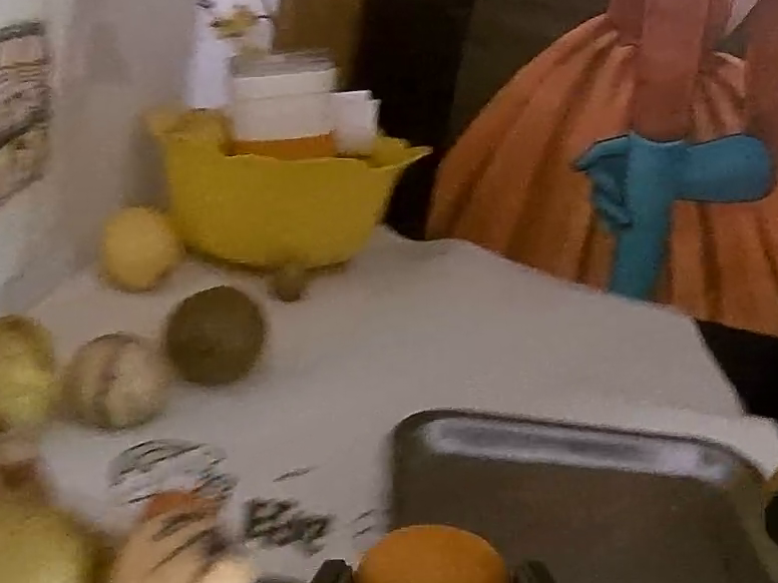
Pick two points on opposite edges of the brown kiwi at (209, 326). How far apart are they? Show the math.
True size ≈ 5.3 cm
Edges: (193, 293), (237, 381)
Size in pixels = √((237 - 193)² + (381 - 293)²) = 98 px
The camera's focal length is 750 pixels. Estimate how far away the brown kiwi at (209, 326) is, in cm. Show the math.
Distance = focal length · true size / size in pixels = 750 · 5.3 / 98 = 40.6 cm
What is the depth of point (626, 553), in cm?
33.1
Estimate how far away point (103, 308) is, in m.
0.441
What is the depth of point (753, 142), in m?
0.824
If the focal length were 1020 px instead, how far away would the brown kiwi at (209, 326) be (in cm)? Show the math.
Distance = focal length · true size / size in pixels = 1020 · 5.3 / 98 = 55.2 cm
